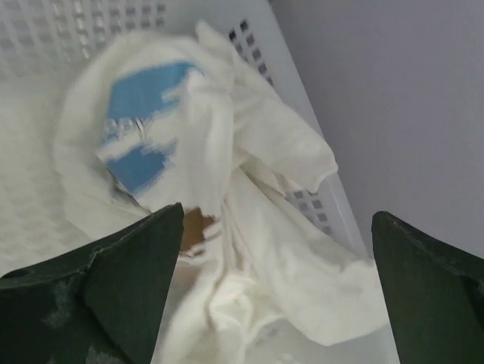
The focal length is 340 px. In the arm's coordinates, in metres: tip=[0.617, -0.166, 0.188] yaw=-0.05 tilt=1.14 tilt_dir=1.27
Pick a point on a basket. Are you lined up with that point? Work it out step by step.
Basket: pixel (27, 32)
Where the gripper would land if lowered vertically: (219, 223)
Gap right in the picture: about -0.115 m
Gap up in the picture: about 0.103 m
Picture right, in the arm's axes = (cos(yaw), sin(yaw)) = (cos(-0.05), sin(-0.05)) = (0.999, -0.050)
Picture up, in the arm's axes = (-sin(yaw), cos(yaw)) = (0.050, 0.999)
Move = gap right * picture right + gap up * picture up = -0.115 * (0.999, -0.050) + 0.103 * (0.050, 0.999) = (-0.110, 0.109) m
Target = tip + move = (0.617, -0.166) + (-0.110, 0.109) = (0.507, -0.057) m
Distance to move = sqrt((-0.110)^2 + 0.109^2) = 0.155 m
Lined up (within 0.02 m)? 0.155 >= 0.02, so no
